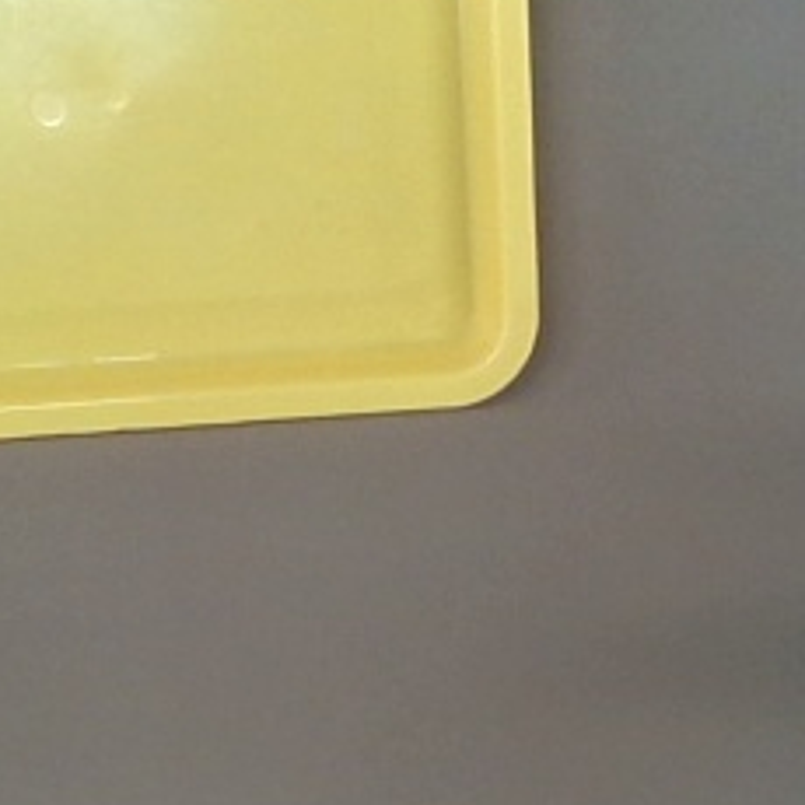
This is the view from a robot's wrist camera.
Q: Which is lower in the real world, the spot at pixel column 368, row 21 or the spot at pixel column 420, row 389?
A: the spot at pixel column 368, row 21
